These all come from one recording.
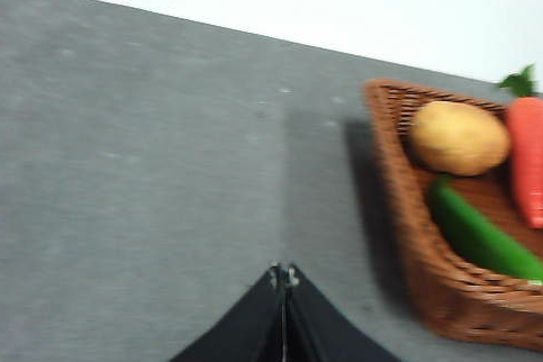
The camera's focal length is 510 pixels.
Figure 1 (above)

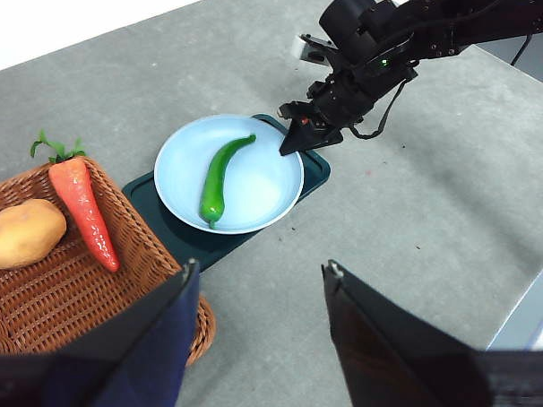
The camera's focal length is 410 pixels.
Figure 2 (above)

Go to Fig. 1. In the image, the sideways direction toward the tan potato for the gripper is right.
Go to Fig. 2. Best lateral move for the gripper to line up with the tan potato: left.
